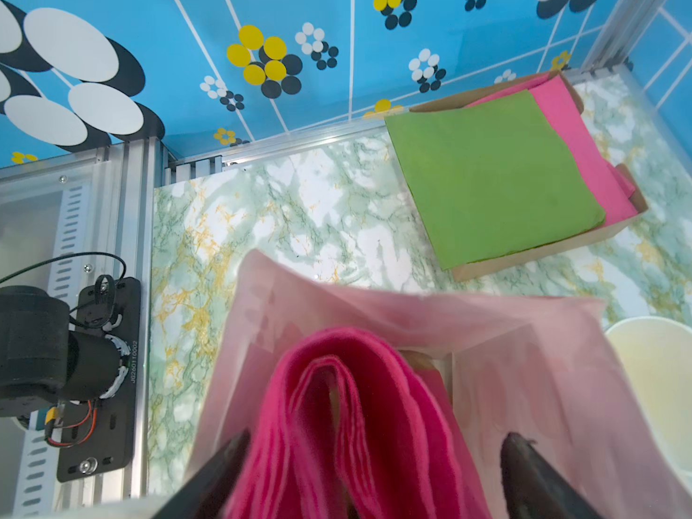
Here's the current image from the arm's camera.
Determine the left-right offset of the pink napkin @ (611,187) from the fingertips. I need it in cm.
27.1 right

How far past the fingertips, in the pointing direction, is the pink napkin @ (611,187), in cm? Digits only.
29.7

Based on the wrist camera, what up or down move of the end effector aligns it with the pink napkin @ (611,187), in cm?
0.9 up

